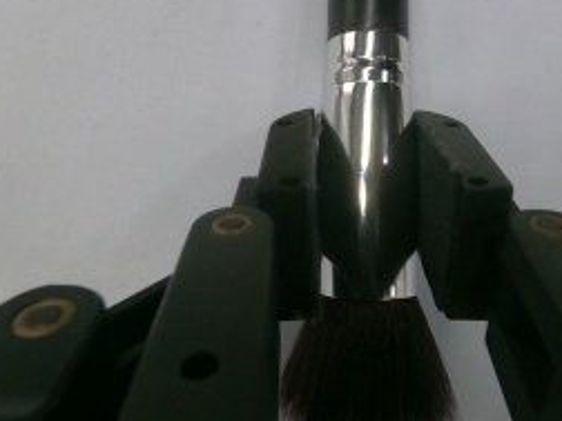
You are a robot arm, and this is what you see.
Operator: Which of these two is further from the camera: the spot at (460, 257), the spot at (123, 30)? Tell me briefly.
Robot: The spot at (123, 30) sits farther back.
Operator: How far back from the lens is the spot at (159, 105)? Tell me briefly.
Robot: Around 11.2 centimetres.
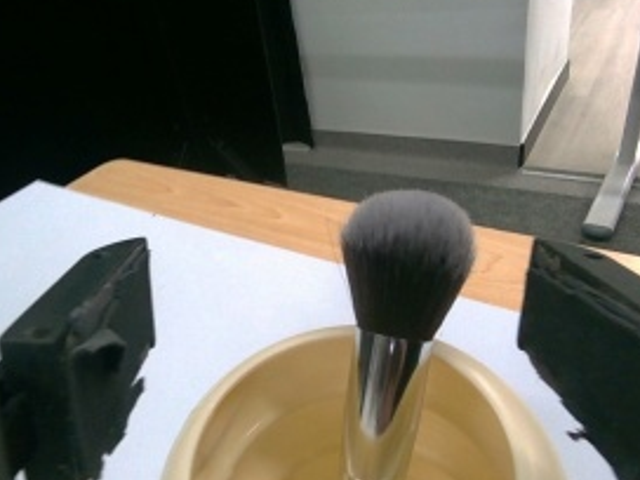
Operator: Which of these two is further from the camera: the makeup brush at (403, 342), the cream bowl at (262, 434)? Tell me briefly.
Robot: The cream bowl sits farther back.
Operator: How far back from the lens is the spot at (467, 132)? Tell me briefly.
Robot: Around 165.3 centimetres.
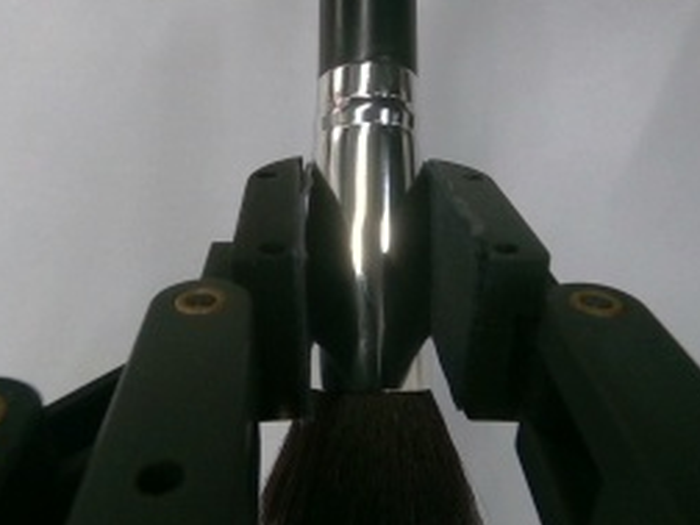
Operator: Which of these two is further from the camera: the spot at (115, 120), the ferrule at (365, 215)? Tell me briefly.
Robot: The spot at (115, 120) sits farther back.
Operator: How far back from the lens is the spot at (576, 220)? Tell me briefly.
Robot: Around 17.4 centimetres.
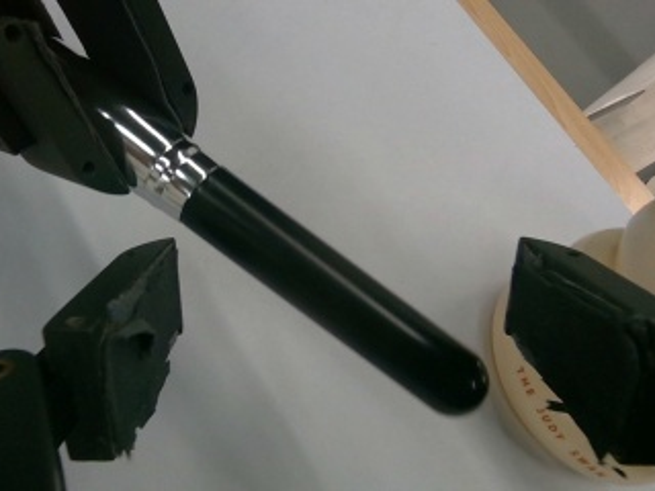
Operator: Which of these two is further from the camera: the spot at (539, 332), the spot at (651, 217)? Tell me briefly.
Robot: The spot at (651, 217) sits farther back.
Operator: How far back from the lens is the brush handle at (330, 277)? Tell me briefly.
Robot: Around 9.9 centimetres.
